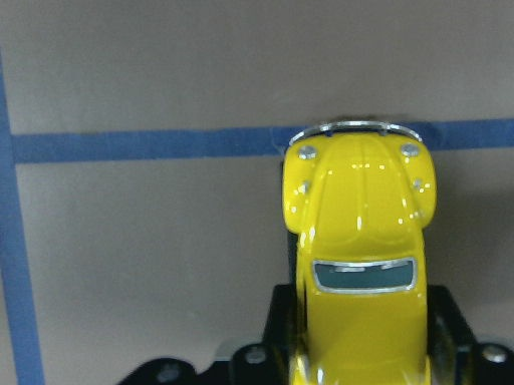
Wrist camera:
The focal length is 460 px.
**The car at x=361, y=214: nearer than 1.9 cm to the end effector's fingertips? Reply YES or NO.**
NO

